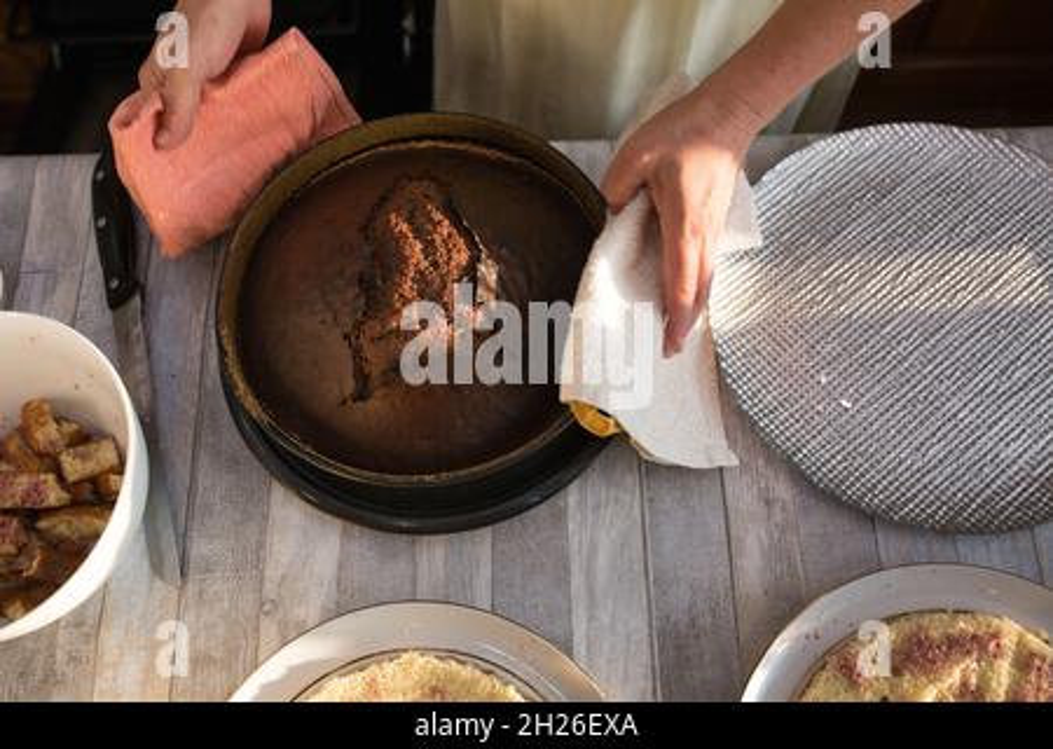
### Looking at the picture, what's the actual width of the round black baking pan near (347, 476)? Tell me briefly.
It measures about 278mm.

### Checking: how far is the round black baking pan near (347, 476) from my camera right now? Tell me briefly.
1122mm, roughly.

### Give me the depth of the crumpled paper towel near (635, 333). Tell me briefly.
Approximately 1141mm.

